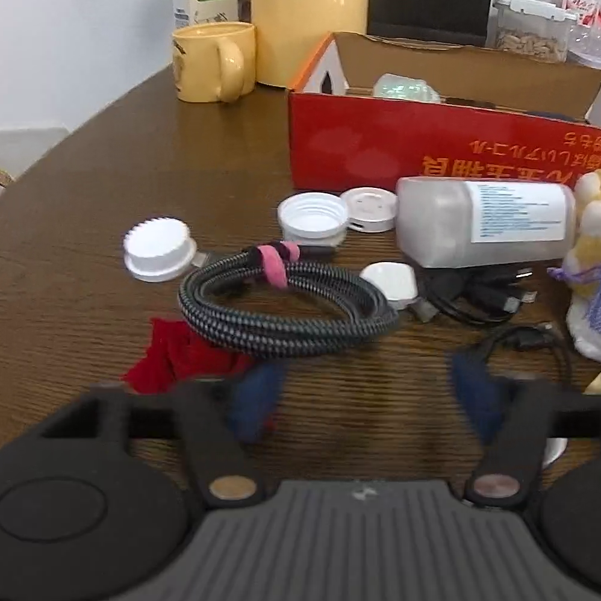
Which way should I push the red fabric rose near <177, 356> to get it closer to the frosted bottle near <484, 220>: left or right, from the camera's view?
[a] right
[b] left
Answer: [a]
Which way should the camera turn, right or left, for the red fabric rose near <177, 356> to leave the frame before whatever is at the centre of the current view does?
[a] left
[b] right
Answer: [b]
